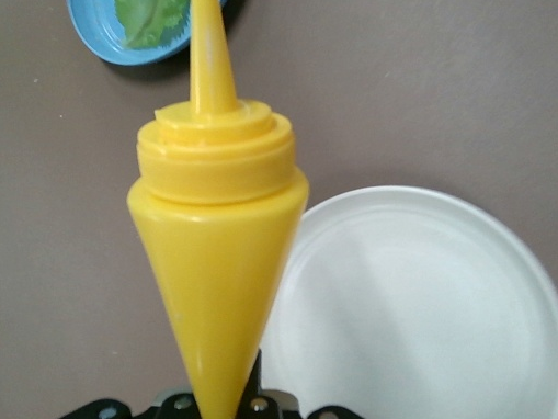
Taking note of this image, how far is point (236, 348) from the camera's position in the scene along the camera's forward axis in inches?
3.90

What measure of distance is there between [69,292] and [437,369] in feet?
1.149

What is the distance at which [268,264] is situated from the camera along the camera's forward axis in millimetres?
90

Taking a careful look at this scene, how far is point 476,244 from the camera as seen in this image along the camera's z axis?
26.0 centimetres

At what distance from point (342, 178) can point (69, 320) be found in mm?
311

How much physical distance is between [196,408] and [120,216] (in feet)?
1.058

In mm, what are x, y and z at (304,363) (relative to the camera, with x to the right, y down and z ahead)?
(18, 113, 309)

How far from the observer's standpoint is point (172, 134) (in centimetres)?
8.7

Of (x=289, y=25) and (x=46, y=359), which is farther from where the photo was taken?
(x=46, y=359)

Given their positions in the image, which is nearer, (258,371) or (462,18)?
(258,371)

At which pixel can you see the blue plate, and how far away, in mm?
(103, 19), 420 mm

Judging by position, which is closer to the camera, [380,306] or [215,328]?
[215,328]

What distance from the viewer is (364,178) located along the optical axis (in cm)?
31.1

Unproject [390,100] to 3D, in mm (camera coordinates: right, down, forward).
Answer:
(80, -78, 309)

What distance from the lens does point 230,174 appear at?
0.085 metres

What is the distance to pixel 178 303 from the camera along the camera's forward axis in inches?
3.63

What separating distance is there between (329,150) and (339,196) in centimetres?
4.9

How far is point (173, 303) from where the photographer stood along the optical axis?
0.093 metres
